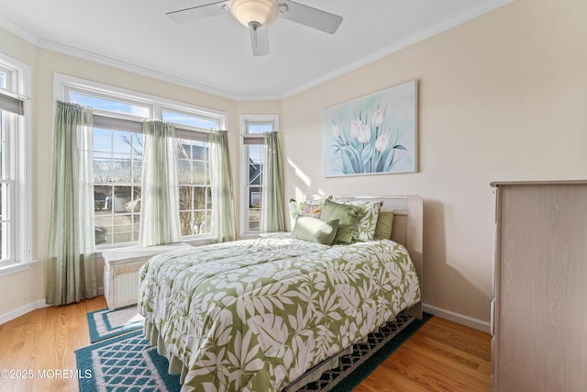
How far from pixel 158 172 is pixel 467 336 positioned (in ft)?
11.9

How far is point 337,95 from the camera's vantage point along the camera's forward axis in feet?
10.9

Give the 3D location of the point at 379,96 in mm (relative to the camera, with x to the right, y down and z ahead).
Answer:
(936, -1081, 2846)

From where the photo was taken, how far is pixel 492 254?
215cm

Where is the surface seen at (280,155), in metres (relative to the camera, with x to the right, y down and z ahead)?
(-0.21, -0.63, 4.04)

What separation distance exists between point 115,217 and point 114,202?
0.18 m

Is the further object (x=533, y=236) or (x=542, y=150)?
(x=542, y=150)

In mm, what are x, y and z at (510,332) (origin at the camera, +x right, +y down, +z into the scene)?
(1099, 692, 1320)

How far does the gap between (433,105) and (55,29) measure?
3.65 metres

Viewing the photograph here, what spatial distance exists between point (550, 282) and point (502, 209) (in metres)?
0.38

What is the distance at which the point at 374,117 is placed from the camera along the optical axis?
2889mm

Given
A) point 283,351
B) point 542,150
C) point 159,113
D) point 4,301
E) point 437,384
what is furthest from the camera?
point 159,113

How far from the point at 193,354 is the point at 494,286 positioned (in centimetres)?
157

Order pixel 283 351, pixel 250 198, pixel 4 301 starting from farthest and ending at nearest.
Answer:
pixel 250 198, pixel 4 301, pixel 283 351

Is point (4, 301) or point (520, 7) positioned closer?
point (520, 7)

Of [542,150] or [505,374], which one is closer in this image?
[505,374]

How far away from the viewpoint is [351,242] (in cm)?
244

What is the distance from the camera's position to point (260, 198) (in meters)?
4.14

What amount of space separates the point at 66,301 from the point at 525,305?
12.5ft

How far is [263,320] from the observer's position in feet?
4.01

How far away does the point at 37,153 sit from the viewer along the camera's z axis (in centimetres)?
261

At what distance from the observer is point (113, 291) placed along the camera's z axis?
2607 mm

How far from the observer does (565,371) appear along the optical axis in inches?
46.5
